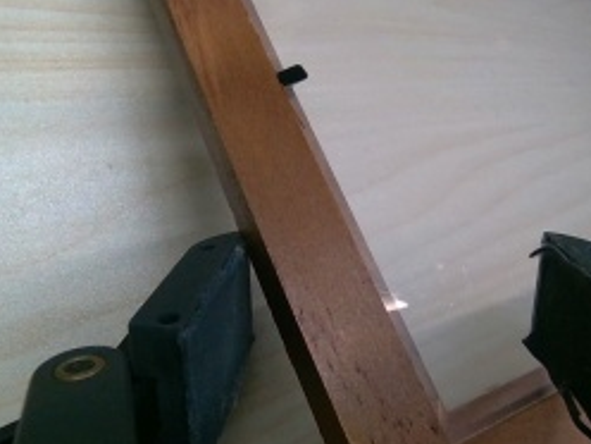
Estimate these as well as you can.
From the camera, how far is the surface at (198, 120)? 0.104 meters.
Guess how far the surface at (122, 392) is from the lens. 0.062 meters.
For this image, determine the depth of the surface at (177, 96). 0.137 meters.
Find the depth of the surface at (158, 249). 0.121 meters.
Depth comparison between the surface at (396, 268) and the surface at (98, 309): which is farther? The surface at (396, 268).
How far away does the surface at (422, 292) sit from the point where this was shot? 0.145 meters.
